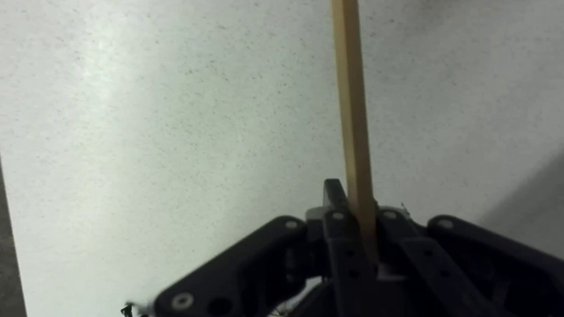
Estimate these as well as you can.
Can you tell if the spot at [139, 251] is closer to the camera than the spot at [275, 221]? Yes or no?
Answer:
no
Estimate the distance from the camera to the spot at [217, 55].
Answer:
around 292 millimetres
Need to know the nearer one: the spot at [142, 242] or the spot at [50, 39].
Answer:
the spot at [50, 39]
What's the spatial distance between the spot at [139, 251] and the spot at [401, 78]?
Answer:
around 408 millimetres
Tell me how far into the scene the spot at [401, 78] sits, measured from the camera.
Answer:
around 316 millimetres
Quick one: depth of the spot at [263, 48]?
Answer:
around 290 millimetres
How far is the spot at [50, 39] to the spot at [263, 48]?
Answer:
around 175 millimetres
